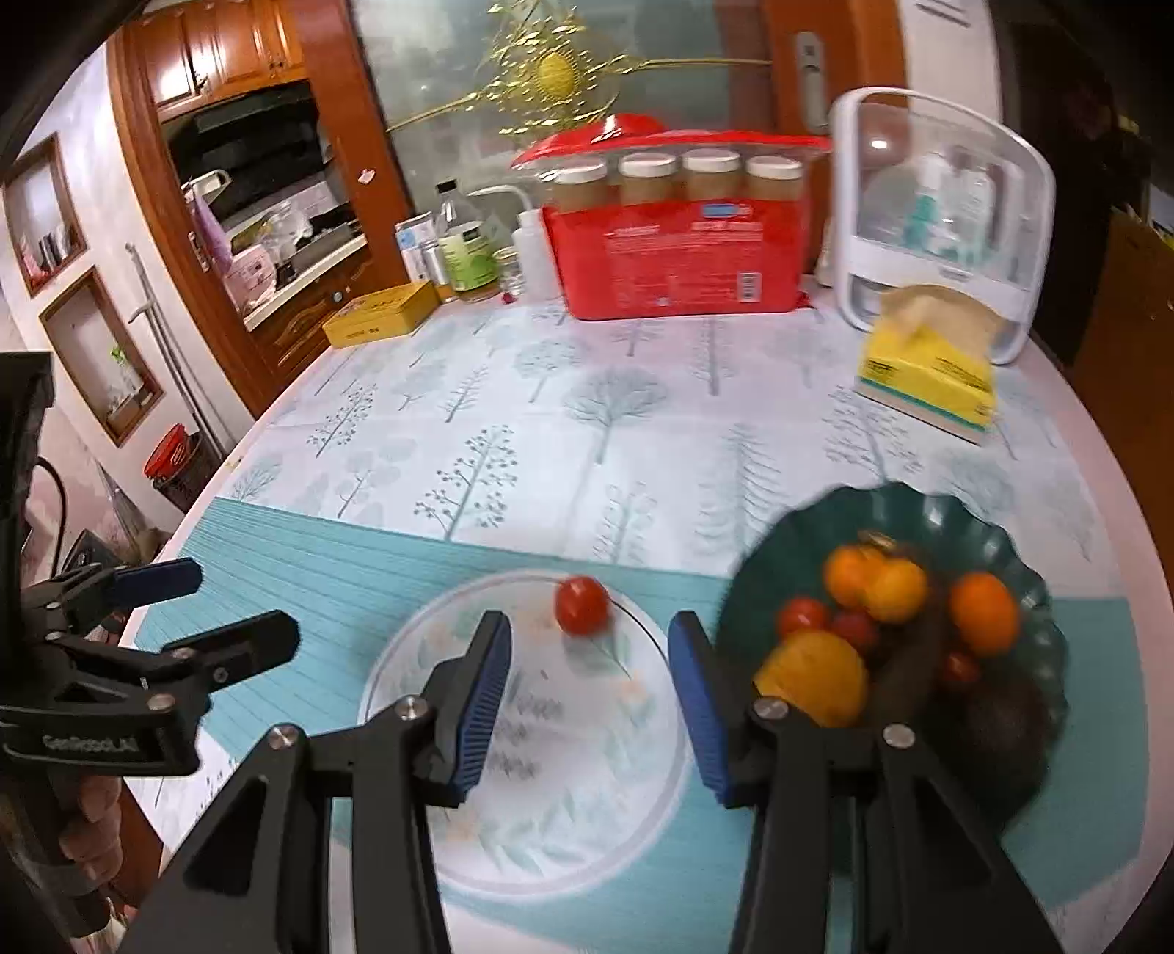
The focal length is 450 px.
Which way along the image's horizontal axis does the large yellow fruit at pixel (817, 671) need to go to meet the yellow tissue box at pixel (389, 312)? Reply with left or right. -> left
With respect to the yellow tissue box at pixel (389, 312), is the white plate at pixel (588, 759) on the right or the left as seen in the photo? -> right
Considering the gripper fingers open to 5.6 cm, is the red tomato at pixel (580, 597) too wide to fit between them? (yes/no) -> no
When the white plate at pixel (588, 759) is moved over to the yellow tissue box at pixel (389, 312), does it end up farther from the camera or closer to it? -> farther
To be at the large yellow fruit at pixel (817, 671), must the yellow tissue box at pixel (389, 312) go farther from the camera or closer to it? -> closer
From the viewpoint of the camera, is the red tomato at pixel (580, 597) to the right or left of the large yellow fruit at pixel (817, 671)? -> left
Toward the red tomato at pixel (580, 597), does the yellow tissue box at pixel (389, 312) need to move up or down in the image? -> down
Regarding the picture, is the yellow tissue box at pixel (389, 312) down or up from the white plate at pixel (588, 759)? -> up
